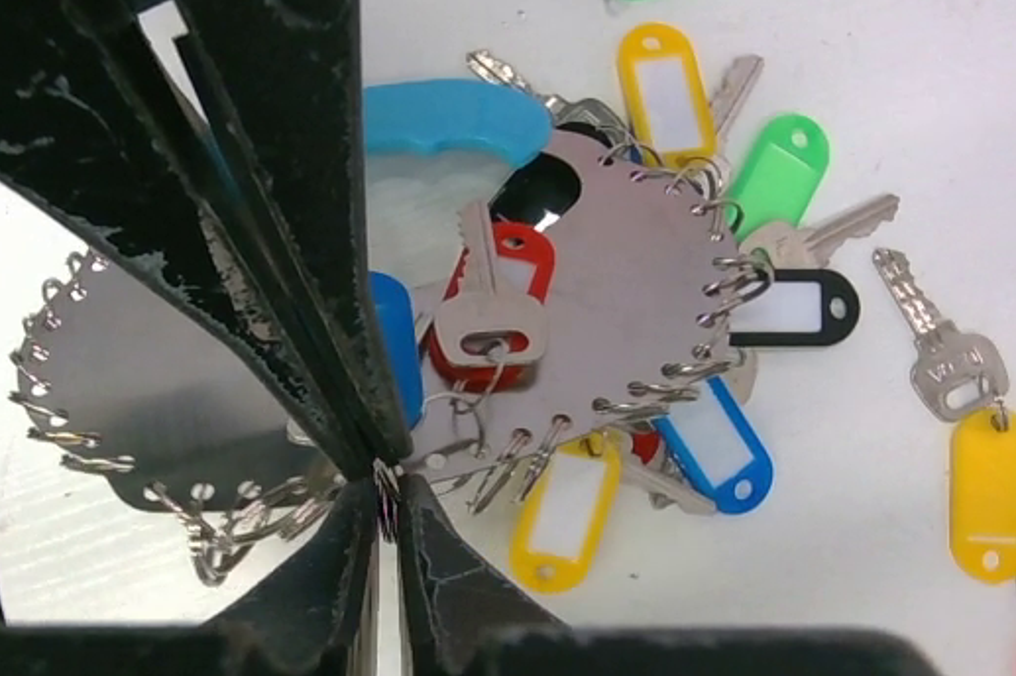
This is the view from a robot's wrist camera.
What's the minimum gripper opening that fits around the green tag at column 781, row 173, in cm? roughly 2.1 centimetres
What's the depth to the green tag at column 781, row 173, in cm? roughly 21.7 centimetres
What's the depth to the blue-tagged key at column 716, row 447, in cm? roughly 21.3 centimetres
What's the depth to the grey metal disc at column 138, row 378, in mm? roughly 165 millimetres
